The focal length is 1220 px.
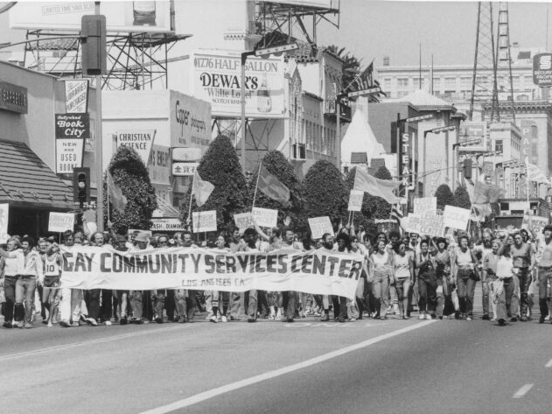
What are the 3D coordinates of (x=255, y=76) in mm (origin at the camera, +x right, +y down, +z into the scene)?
(-1096, -7099, 66694)

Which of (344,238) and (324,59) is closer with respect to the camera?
(344,238)

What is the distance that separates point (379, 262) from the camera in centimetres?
2460

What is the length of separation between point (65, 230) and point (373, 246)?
7825mm

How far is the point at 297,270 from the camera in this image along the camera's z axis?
24451mm

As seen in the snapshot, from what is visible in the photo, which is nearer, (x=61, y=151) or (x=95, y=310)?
(x=95, y=310)

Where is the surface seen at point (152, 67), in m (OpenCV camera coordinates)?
(-6.91, -7.80, 68.66)

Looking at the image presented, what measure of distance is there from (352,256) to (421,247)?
1.44 metres

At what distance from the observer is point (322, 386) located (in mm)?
13622

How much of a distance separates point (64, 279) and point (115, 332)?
2416mm

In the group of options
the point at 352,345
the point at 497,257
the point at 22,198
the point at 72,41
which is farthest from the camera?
the point at 72,41

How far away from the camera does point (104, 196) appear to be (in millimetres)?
42157

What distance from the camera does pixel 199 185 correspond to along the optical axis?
3589cm

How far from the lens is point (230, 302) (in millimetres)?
24583

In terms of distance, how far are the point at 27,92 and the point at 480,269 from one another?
804 inches

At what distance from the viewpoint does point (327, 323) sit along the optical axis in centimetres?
2359

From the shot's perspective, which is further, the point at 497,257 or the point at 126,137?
the point at 126,137

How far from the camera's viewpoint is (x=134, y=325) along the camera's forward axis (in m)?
23.6

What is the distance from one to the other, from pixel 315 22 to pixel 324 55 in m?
2.47

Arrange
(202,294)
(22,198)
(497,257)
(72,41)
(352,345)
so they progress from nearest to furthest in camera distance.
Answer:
(352,345) → (497,257) → (202,294) → (22,198) → (72,41)

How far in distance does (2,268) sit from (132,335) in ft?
13.0

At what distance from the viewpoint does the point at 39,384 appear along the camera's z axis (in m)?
13.8

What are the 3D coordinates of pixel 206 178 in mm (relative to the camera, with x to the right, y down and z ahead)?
(-2727, -1125, 47734)
